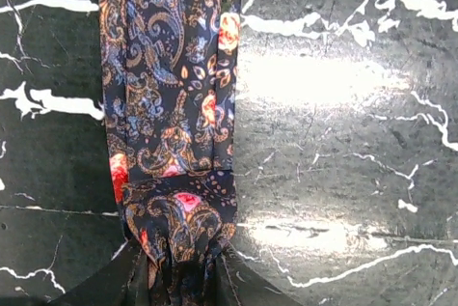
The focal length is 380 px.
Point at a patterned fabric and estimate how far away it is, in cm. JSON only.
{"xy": [169, 10], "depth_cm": 12.1}
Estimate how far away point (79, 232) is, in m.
0.15
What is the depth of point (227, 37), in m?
0.13
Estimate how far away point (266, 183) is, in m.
0.15
